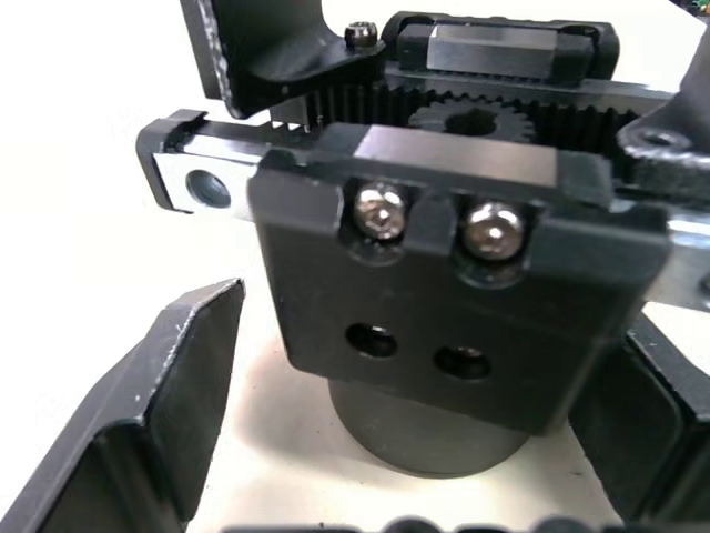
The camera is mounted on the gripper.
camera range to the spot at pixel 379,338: 2.5 inches
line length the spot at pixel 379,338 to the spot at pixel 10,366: 3.8 inches
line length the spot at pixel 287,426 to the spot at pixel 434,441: 1.2 inches
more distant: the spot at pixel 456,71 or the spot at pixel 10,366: The spot at pixel 10,366
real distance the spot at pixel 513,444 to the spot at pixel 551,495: 0.4 inches
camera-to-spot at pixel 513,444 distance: 3.3 inches
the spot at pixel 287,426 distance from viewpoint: 3.6 inches
